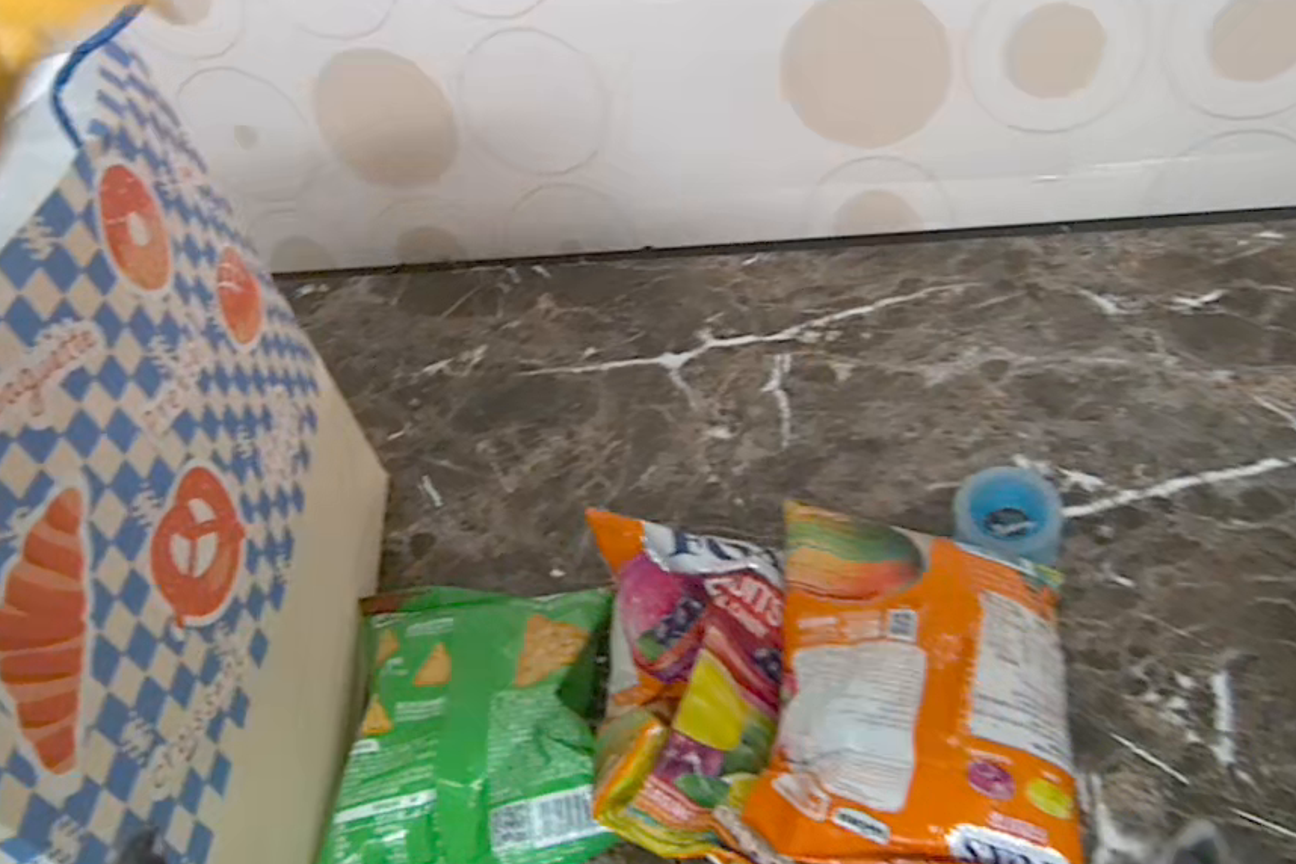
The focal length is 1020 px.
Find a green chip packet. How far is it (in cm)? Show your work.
Pixel: (464, 780)
Endpoints: (347, 756), (595, 750)
Apparent size = √((595 − 347)² + (756 − 750)²) = 248 px
Physical size ≈ 10.5 cm
Depth = focal length × physical size / apparent size = 1020 × 10.5 / 248 = 43.2 cm
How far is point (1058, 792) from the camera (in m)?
0.377
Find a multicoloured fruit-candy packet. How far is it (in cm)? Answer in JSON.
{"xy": [697, 591], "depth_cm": 43.6}
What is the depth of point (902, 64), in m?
0.626
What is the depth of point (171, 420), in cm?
35.5
